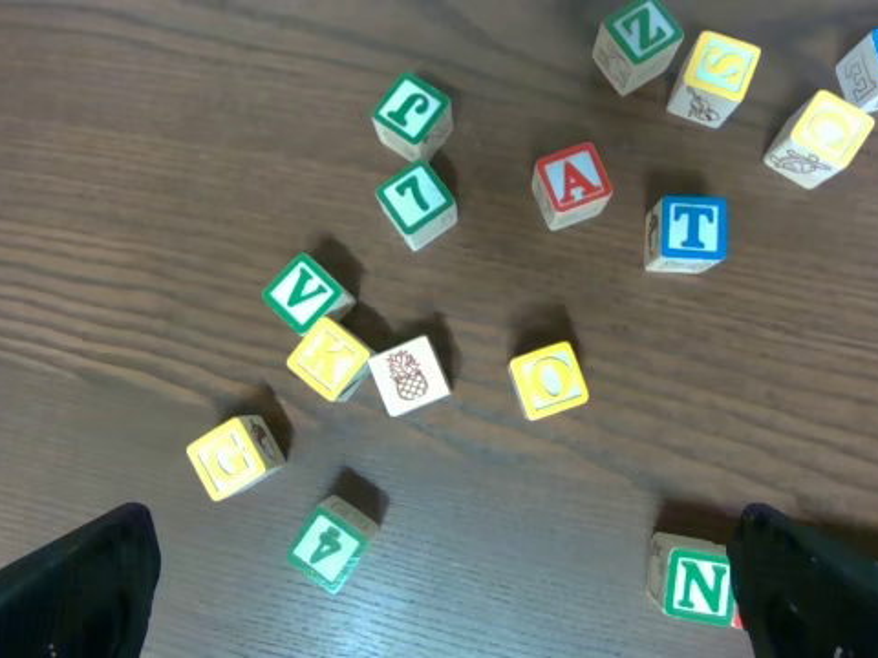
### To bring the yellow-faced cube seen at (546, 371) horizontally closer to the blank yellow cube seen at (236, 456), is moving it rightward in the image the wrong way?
yes

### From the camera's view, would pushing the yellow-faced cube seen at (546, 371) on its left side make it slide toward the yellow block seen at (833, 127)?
yes

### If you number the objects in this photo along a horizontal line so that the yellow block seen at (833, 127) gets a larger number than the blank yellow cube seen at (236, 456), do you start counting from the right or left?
left

